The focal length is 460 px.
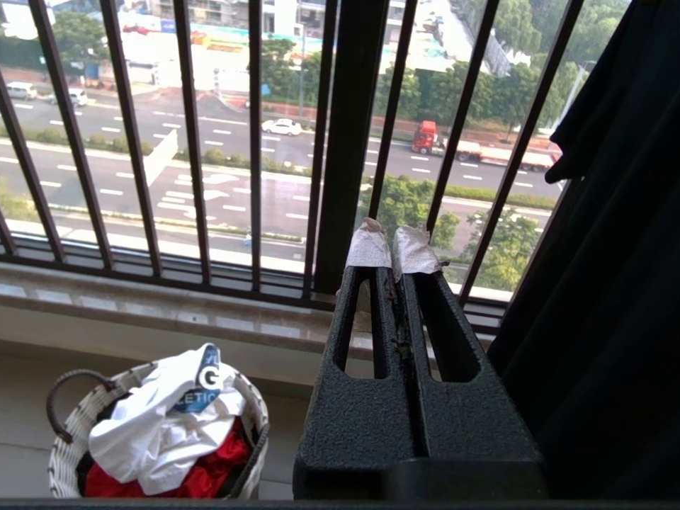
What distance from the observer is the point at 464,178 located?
0.986m

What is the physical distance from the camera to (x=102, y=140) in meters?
1.010

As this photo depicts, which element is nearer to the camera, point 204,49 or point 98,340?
point 204,49

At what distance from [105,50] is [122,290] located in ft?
1.945

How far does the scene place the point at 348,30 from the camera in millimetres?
766

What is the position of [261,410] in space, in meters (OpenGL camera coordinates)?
(-0.155, -0.309, -0.919)

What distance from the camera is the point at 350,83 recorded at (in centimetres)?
83.5

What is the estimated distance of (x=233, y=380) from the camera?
0.960m

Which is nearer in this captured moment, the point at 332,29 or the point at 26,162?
the point at 332,29

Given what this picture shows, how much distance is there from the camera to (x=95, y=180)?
1.088m

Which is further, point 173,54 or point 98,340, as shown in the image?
point 98,340

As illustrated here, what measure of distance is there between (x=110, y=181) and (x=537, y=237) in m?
1.007

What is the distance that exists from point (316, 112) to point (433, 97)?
0.229 m

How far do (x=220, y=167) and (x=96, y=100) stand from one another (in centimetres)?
27.2

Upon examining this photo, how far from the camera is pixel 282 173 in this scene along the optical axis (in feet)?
3.376

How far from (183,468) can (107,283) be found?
0.630 metres

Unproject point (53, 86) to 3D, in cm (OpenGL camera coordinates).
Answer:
(-57.2, 33.7, -92.9)

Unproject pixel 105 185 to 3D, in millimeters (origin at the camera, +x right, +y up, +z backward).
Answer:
(-552, 162, -1095)

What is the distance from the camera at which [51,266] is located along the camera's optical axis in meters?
1.200

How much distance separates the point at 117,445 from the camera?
75.1 cm

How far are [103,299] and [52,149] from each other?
37.6 cm
